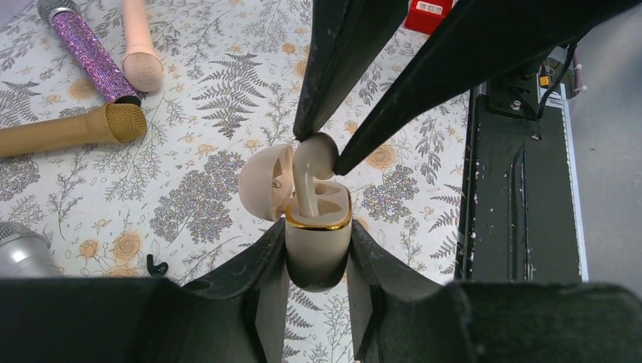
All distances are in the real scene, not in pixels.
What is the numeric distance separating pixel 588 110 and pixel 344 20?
0.561 meters

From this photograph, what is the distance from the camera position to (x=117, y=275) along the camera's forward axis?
0.333 meters

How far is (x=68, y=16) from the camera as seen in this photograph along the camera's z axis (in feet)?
1.469

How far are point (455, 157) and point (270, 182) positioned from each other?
0.372 meters

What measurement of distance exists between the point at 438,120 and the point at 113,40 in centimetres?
49.6

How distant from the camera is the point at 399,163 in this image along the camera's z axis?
41.3 cm

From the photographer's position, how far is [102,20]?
507 millimetres

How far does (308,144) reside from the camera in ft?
0.345

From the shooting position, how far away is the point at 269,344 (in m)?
0.087

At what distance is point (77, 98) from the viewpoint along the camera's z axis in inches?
17.12

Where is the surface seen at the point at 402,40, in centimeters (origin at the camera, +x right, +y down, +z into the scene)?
(12.8, -23.2, 52.0)

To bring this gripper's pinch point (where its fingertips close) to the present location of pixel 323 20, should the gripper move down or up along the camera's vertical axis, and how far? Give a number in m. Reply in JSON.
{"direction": "up", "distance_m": 0.055}

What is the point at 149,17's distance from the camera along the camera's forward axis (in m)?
0.516

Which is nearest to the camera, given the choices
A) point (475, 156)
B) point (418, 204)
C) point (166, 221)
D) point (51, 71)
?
point (166, 221)

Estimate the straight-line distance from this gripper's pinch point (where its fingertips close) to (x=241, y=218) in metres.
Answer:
0.237

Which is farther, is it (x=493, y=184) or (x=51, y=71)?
(x=51, y=71)

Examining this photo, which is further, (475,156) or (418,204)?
(475,156)

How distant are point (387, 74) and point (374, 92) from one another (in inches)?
1.71

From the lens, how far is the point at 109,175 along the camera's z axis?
1.262ft

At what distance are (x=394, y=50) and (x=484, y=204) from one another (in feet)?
0.906

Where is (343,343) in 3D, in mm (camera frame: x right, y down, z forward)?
(20, 154, 314)

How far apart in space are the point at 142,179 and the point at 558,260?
1.598 feet

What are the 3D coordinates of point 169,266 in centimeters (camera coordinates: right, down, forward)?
(-16.1, 8.6, 34.0)

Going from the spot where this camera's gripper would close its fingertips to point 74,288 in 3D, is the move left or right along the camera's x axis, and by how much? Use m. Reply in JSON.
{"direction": "left", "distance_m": 0.023}

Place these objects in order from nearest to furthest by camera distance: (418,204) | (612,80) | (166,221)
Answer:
(166,221) → (418,204) → (612,80)

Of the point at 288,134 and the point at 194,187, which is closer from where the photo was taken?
the point at 194,187

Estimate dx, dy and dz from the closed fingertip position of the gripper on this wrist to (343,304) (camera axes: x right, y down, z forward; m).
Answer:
(0.023, 0.103, 0.183)
